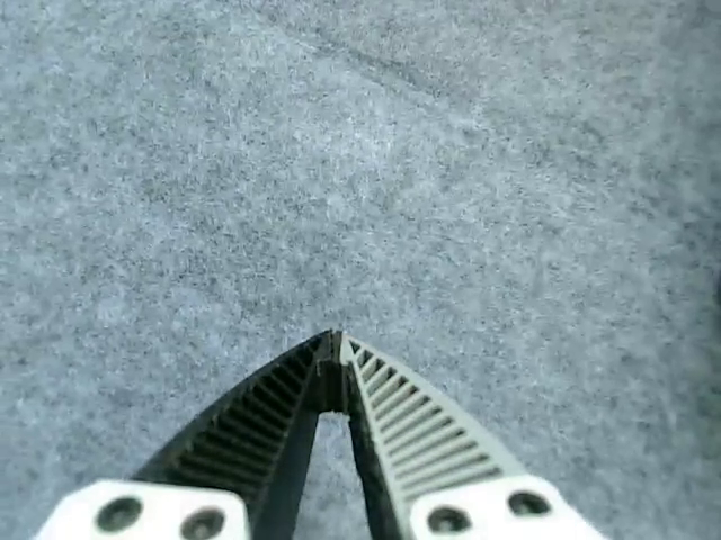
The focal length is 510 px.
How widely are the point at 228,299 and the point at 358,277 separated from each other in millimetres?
37

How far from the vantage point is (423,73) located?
0.16 meters

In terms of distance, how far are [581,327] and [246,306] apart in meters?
0.10

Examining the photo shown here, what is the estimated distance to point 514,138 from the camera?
15.7cm

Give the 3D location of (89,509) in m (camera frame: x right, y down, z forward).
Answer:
(-0.036, 0.033, 0.070)

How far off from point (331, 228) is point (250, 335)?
1.51 inches

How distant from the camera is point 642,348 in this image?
0.14 meters

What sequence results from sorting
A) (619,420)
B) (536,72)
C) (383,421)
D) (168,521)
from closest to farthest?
1. (168,521)
2. (383,421)
3. (619,420)
4. (536,72)

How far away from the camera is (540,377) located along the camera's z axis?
0.463 ft

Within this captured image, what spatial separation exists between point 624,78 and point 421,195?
0.255 feet

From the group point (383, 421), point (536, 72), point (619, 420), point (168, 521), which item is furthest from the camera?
point (536, 72)

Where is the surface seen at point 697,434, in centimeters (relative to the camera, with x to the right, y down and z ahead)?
(9.4, 4.6, 13.8)

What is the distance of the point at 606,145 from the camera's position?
159 millimetres

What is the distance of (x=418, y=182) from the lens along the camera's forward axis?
15.4 centimetres

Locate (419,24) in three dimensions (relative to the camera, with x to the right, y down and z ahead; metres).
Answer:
(0.022, -0.077, 0.165)

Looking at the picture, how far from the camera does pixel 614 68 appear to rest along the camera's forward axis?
165 millimetres

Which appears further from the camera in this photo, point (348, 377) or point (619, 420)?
point (619, 420)

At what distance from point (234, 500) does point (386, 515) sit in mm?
23

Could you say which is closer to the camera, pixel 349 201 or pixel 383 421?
pixel 383 421

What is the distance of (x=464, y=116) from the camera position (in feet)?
0.52

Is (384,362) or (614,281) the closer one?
(384,362)

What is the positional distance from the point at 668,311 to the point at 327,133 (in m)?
0.11

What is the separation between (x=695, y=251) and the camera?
151 millimetres
